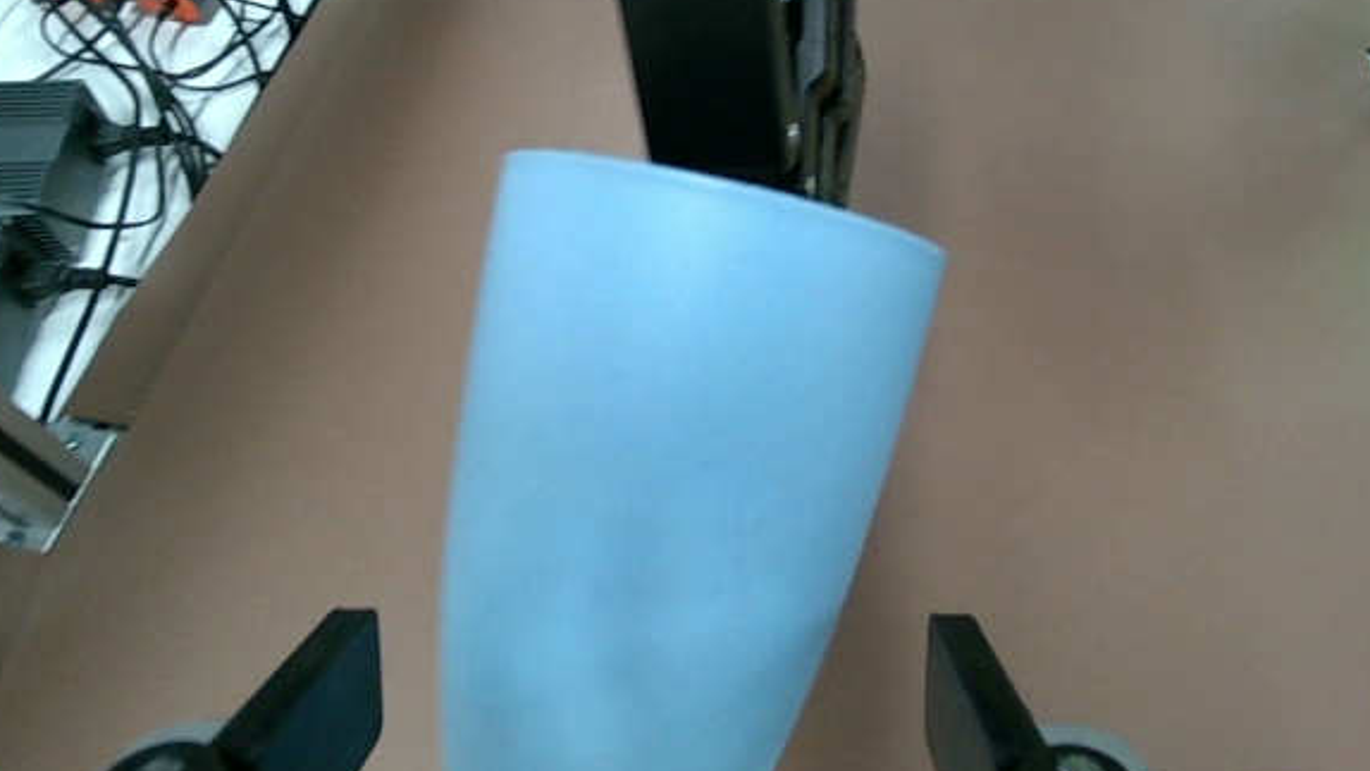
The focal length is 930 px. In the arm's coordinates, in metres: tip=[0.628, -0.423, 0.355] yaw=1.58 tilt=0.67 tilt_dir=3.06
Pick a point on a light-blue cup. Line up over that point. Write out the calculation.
Light-blue cup: at (695, 352)
Spot straight below the gripper: (657, 655)
Gap right in the picture ≈ 0.006 m
Gap up in the picture ≈ 0.047 m
Picture right, in the arm's axes = (cos(yaw), sin(yaw)) = (cos(1.58), sin(1.58)) = (-0.009, 1.000)
Picture up, in the arm's axes = (-sin(yaw), cos(yaw)) = (-1.000, -0.009)
Move = gap right * picture right + gap up * picture up = 0.006 * (-0.009, 1.000) + 0.047 * (-1.000, -0.009) = (-0.047, 0.006) m
Goal = tip + move = (0.628, -0.423) + (-0.047, 0.006) = (0.581, -0.417) m
Distance to move = sqrt((-0.047)^2 + 0.006^2) = 0.047 m
Lined up before moving (within 0.02 m)? 0.047 >= 0.02, so no
